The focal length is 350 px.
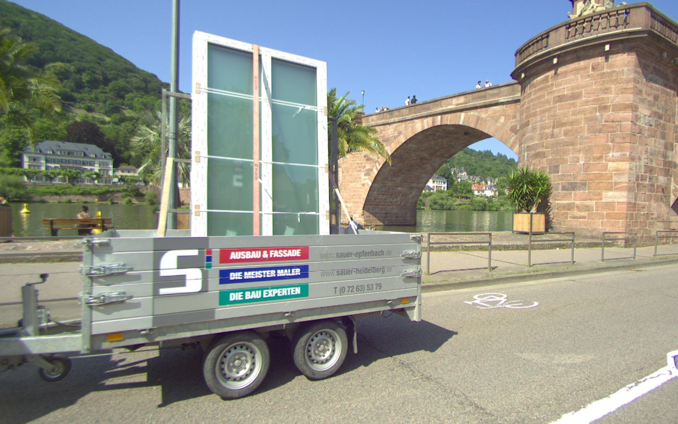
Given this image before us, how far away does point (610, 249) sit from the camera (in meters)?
13.2

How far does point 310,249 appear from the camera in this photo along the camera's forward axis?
3.03 m

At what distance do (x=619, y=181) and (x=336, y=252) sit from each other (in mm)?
17039

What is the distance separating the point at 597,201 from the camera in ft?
50.7

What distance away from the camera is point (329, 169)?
4240 mm

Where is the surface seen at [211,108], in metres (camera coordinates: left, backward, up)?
(1.36, -3.76, 1.05)

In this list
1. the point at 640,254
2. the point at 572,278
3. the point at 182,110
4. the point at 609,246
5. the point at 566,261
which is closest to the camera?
the point at 182,110

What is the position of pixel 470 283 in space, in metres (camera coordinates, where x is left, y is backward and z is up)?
(-2.72, -7.28, -1.43)

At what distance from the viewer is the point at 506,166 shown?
54.4 ft

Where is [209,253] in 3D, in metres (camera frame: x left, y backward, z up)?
(0.96, -2.62, -0.29)

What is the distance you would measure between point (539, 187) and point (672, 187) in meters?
7.07

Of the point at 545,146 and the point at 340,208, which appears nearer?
the point at 340,208

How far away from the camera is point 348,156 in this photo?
458 centimetres

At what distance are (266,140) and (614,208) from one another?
17.0 m

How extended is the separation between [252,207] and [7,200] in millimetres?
11574

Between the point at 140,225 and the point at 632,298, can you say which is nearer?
the point at 140,225

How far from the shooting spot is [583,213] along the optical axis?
15.7 m

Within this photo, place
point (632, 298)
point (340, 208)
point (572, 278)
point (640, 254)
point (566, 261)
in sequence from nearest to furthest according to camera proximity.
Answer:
point (340, 208) → point (632, 298) → point (572, 278) → point (566, 261) → point (640, 254)

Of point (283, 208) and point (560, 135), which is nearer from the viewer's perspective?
point (283, 208)

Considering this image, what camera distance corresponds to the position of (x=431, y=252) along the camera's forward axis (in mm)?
3593

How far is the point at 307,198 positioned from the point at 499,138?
2445 cm

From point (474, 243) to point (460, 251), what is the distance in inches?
63.1

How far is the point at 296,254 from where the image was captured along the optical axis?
2.96 m
